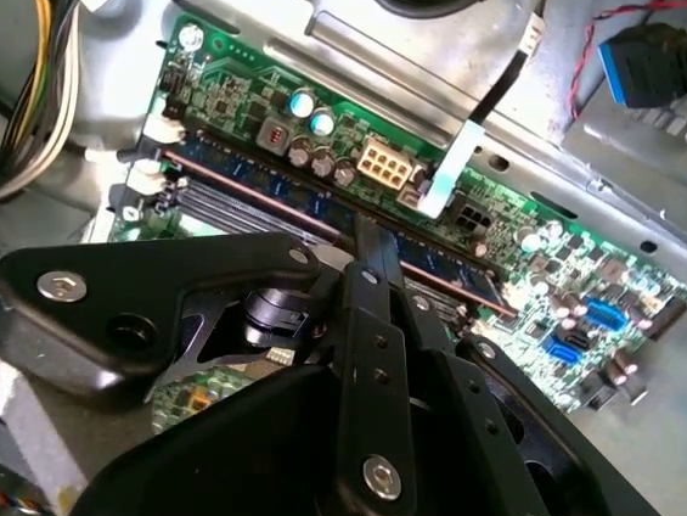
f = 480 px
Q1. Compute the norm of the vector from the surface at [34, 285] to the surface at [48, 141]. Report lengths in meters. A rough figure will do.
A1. 0.14 m

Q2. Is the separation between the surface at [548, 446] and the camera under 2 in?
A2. no

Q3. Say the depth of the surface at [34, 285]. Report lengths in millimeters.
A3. 67 mm

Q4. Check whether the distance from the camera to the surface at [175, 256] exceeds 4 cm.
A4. yes

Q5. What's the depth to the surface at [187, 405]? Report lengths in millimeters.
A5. 243 mm

